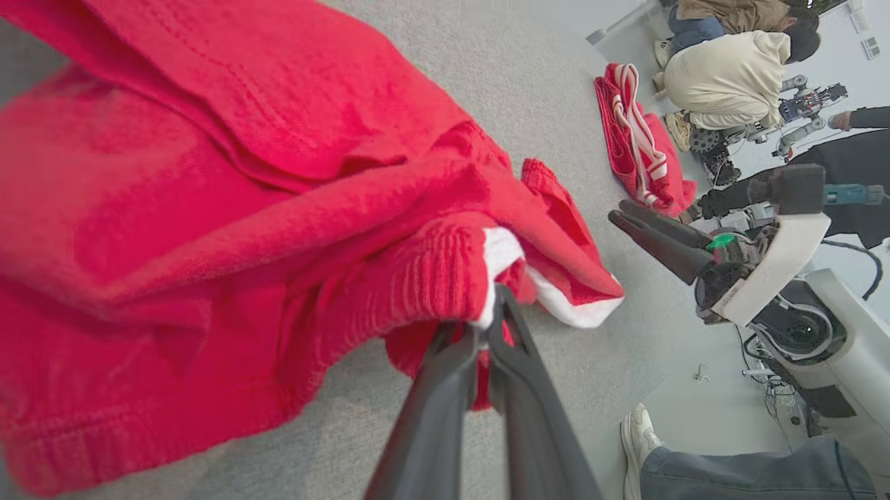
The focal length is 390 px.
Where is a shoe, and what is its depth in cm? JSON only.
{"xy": [679, 129], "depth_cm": 222.5}
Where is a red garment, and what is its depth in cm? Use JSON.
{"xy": [146, 178], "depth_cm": 11.1}
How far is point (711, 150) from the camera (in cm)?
244.4
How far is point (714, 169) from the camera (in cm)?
253.5
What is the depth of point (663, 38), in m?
2.59
